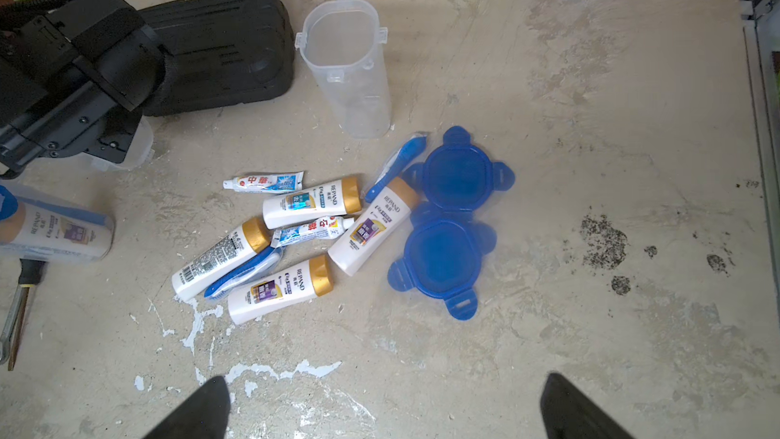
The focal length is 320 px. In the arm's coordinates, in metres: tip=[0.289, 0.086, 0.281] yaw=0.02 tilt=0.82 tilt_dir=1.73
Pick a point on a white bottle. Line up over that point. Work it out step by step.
White bottle: at (300, 283)
Where the gripper would land: (421, 351)
Offset right in the image ≈ -0.132 m
Offset up in the image ≈ 0.064 m
Image right, in the arm's axes = (cos(yaw), sin(yaw)) = (cos(0.02), sin(0.02)) = (1.000, 0.020)
Image up, in the arm's axes = (-sin(yaw), cos(yaw)) = (-0.020, 1.000)
Move = offset right * image right + offset up * image up = -0.132 * (1.000, 0.020) + 0.064 * (-0.020, 1.000) = (-0.133, 0.061) m
Target = tip + move = (0.289, 0.086) + (-0.133, 0.061) = (0.156, 0.147) m
Distance to move = sqrt((-0.133)^2 + 0.061^2) = 0.146 m
Lined up before moving (within 0.02 m)? 0.146 >= 0.02, so no
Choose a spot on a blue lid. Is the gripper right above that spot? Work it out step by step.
Blue lid: at (456, 176)
Where the gripper would land: (421, 351)
Offset right in the image ≈ 0.049 m
Offset up in the image ≈ 0.184 m
Image right, in the arm's axes = (cos(yaw), sin(yaw)) = (cos(0.02), sin(0.02)) = (1.000, 0.020)
Image up, in the arm's axes = (-sin(yaw), cos(yaw)) = (-0.020, 1.000)
Move = offset right * image right + offset up * image up = 0.049 * (1.000, 0.020) + 0.184 * (-0.020, 1.000) = (0.045, 0.185) m
Target = tip + move = (0.289, 0.086) + (0.045, 0.185) = (0.334, 0.271) m
Distance to move = sqrt(0.045^2 + 0.185^2) = 0.190 m
Lined up (within 0.02 m)? 0.190 >= 0.02, so no
